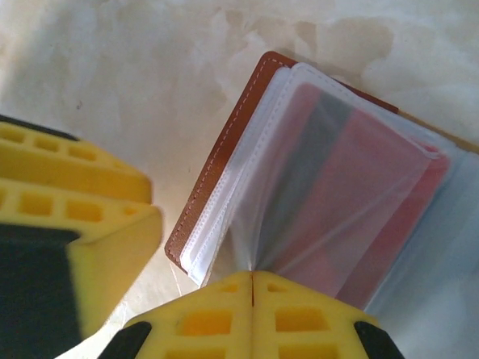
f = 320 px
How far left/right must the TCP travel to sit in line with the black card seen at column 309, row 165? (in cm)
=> right by 2.3
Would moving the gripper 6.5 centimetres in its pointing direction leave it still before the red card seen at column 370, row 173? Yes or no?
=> No
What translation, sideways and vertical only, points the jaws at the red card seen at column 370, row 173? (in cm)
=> right by 4.2, up by 2.2
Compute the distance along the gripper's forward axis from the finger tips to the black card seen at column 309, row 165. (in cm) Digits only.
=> 4.1
